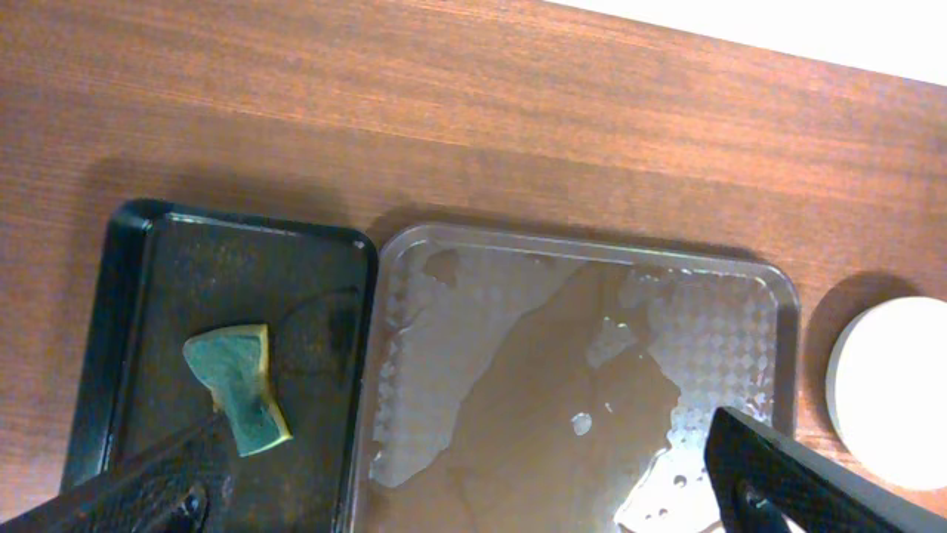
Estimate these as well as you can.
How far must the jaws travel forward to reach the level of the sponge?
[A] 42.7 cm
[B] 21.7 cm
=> B
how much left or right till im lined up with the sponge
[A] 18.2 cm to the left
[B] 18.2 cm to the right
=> A
